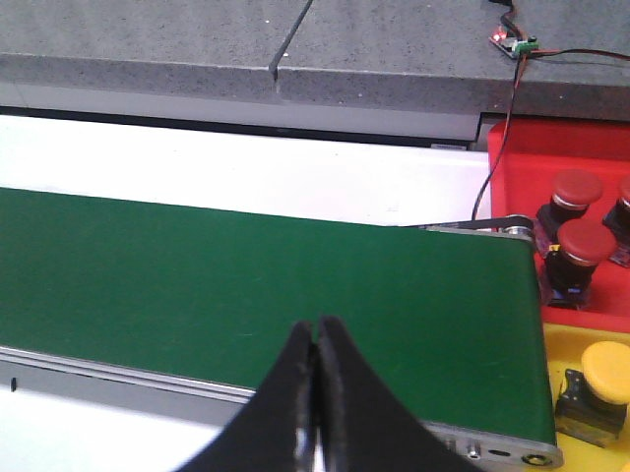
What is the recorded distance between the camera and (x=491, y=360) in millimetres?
300

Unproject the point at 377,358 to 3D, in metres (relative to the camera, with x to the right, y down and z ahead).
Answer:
(0.041, 0.085, 0.307)

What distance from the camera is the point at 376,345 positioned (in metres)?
0.313

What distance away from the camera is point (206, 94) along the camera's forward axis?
1.822ft

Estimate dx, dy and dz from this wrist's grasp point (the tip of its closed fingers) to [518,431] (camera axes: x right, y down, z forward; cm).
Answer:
(11.0, 8.2, 15.2)

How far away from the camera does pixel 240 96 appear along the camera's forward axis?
1.793ft

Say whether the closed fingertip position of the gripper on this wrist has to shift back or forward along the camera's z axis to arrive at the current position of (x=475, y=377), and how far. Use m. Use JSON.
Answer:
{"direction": "forward", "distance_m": 0.177}

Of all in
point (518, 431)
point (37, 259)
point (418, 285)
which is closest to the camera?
point (518, 431)

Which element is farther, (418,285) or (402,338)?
(418,285)

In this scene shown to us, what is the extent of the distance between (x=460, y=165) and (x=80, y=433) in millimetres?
431

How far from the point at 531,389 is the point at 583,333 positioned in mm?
95

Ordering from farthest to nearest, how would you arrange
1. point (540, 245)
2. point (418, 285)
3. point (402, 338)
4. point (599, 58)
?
point (599, 58)
point (540, 245)
point (418, 285)
point (402, 338)

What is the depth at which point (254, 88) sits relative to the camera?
533mm

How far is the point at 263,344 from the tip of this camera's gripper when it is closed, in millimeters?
212

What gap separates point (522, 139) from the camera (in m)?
0.515

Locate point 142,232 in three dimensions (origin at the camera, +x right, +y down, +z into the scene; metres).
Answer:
(-0.139, 0.006, 0.399)

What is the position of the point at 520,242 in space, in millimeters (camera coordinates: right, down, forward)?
(154, 13, 360)

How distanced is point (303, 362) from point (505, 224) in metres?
0.323

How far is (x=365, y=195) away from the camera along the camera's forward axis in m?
0.510

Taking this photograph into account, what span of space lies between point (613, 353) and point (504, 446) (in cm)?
8.8

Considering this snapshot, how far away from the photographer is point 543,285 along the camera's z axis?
39.3cm

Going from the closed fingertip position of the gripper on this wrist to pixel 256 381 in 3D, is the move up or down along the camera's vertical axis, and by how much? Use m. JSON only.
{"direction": "down", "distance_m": 0.065}

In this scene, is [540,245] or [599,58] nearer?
[540,245]

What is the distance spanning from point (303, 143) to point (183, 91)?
0.150 meters

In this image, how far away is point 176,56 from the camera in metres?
0.545

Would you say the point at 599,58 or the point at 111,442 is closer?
the point at 111,442

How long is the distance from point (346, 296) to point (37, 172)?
1.434 feet
